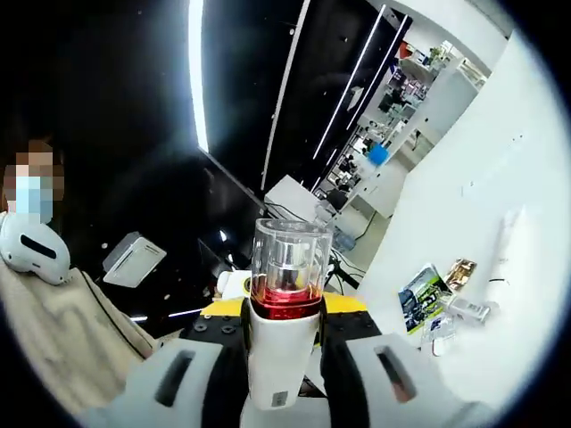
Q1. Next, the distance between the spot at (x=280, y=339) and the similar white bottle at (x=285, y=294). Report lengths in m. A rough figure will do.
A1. approximately 0.03 meters

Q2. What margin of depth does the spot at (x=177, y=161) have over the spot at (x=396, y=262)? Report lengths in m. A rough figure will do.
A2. approximately 1.56 meters

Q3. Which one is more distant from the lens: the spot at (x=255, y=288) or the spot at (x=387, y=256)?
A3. the spot at (x=387, y=256)

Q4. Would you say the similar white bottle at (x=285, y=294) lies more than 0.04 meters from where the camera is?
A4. yes

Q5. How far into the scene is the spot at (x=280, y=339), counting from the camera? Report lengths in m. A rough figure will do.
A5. approximately 0.09 meters

